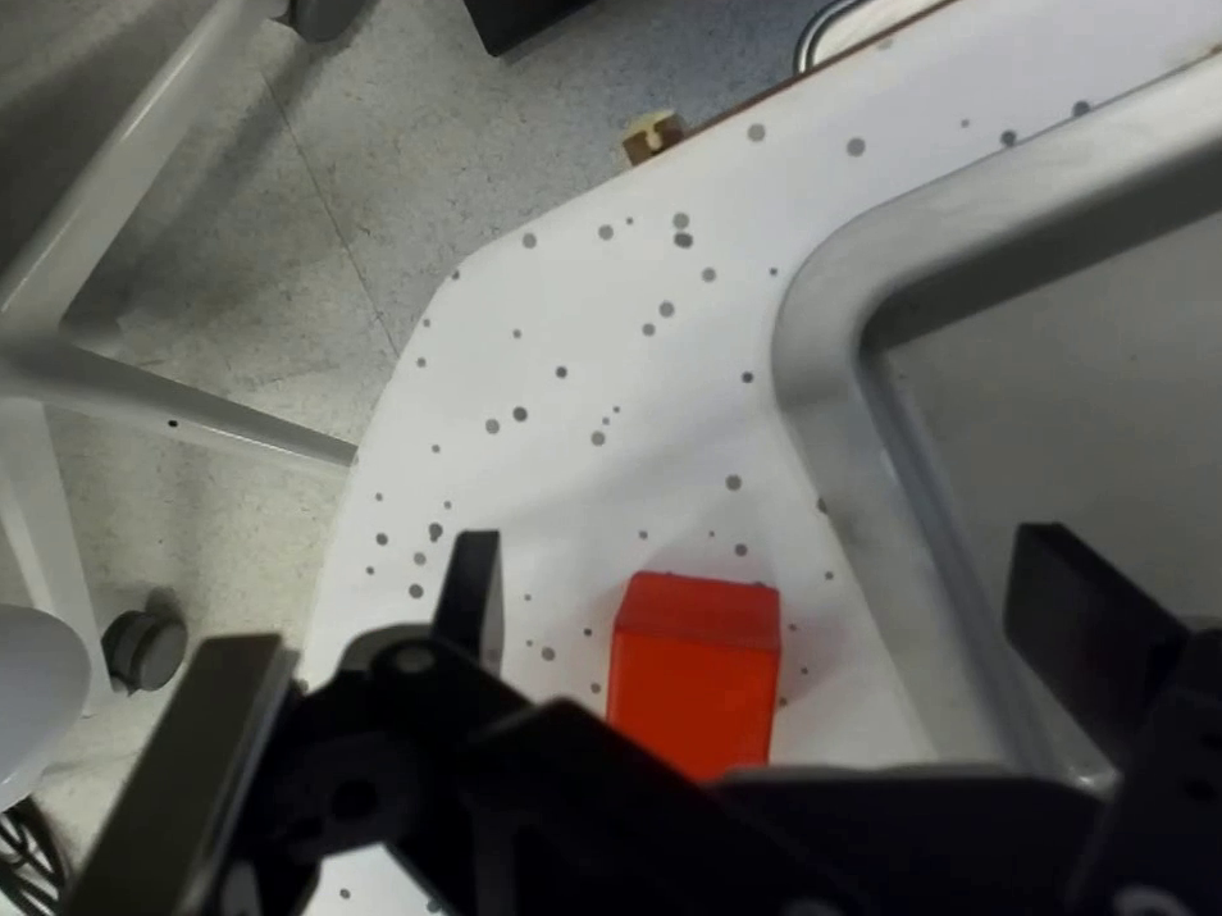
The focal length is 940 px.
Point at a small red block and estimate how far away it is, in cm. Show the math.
Position in the image: (692, 691)
Edges: (609, 666), (778, 686)
Size in pixels = √((778 − 609)² + (686 − 666)²) = 170 px
True size ≈ 2.8 cm
Depth = focal length × true size ÷ size in pixels = 940 × 2.8 ÷ 170 = 15.5 cm
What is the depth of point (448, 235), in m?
0.735
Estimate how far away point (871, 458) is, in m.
0.168
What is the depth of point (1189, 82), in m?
0.146
